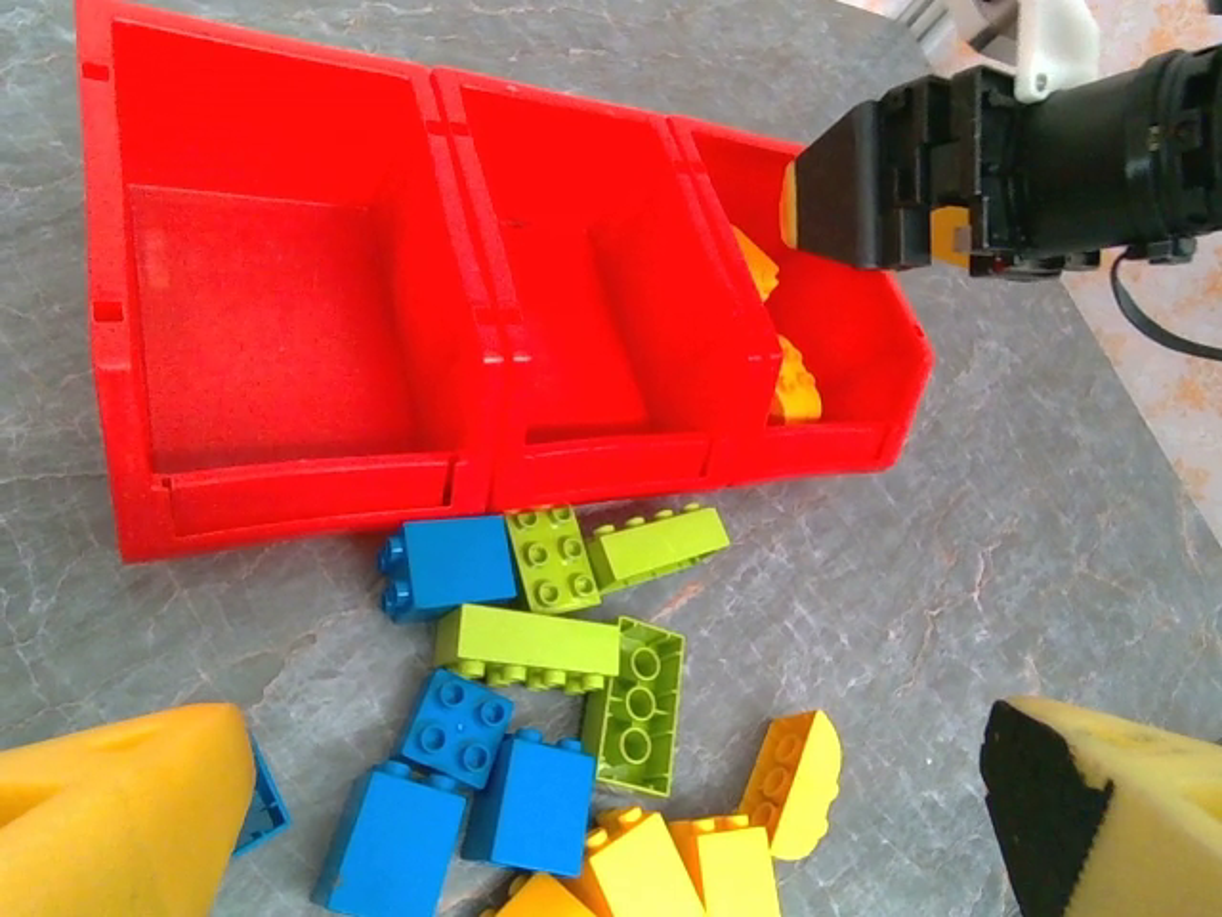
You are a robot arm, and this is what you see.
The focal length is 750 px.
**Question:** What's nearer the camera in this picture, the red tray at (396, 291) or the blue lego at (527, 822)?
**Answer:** the blue lego

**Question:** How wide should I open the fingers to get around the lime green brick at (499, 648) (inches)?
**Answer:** about 1.0 inches

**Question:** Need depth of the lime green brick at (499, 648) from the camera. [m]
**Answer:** about 0.266 metres

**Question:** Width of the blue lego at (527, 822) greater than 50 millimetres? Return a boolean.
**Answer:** false

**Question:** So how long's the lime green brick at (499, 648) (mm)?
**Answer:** about 67 millimetres

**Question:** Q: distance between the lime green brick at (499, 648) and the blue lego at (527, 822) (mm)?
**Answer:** about 57 millimetres

